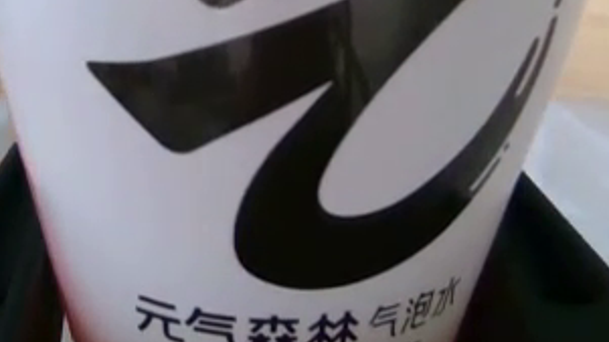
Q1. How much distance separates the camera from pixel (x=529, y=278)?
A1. around 9.1 cm

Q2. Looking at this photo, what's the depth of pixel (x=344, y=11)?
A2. around 5.6 cm

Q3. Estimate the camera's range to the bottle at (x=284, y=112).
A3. around 6.1 cm

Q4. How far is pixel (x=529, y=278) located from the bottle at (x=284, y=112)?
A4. around 4.7 cm

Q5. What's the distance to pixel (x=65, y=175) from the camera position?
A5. around 6.8 cm

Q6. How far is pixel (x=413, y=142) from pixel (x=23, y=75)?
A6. around 3.9 cm

